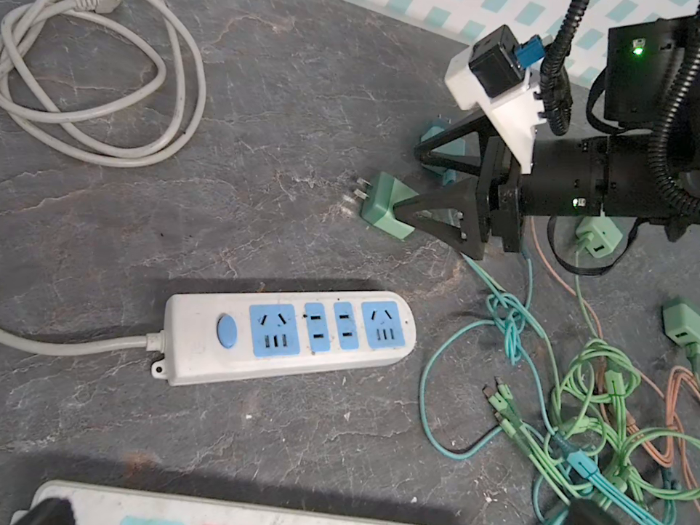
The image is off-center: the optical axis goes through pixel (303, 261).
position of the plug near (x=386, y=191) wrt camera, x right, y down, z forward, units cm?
(6.3, -4.9, 43.2)
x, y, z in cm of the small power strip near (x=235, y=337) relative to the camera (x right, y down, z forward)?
(-5.2, 5.3, 32.3)
